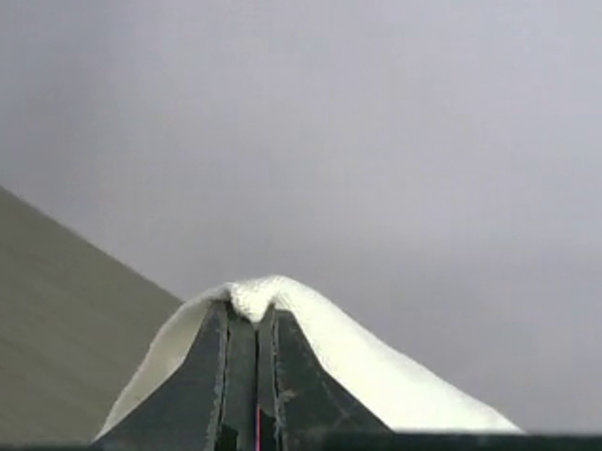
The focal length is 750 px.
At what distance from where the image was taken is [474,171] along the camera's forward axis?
0.68m

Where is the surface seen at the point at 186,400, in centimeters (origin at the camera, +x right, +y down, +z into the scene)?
(-1.4, 2.1, 9.0)

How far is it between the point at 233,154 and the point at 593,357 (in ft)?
1.44

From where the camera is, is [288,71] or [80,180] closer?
[288,71]

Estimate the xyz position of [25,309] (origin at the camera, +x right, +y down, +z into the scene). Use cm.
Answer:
(-27.5, 8.4, 72.9)

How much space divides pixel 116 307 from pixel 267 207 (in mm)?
202

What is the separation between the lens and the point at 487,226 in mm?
720

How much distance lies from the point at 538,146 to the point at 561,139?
2.0 centimetres

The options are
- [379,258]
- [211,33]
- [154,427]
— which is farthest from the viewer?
[379,258]

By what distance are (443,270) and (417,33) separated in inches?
10.14

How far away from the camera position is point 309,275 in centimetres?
80.2

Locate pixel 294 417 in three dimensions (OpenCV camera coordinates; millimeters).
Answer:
(-1, 22, 85)

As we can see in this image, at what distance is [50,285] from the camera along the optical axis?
76.3cm

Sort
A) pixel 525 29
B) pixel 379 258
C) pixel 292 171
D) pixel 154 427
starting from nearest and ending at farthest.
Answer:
pixel 154 427
pixel 525 29
pixel 292 171
pixel 379 258

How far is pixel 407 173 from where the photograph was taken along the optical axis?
2.286 ft

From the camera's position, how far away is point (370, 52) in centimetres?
62.8

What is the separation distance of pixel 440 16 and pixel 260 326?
1.718 ft

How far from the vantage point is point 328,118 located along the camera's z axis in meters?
0.68

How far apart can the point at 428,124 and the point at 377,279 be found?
0.20 metres

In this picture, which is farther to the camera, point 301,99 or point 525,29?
point 301,99

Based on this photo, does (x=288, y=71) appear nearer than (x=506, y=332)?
Yes

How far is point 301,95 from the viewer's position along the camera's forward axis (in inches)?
26.19

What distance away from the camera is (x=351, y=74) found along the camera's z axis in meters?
0.65
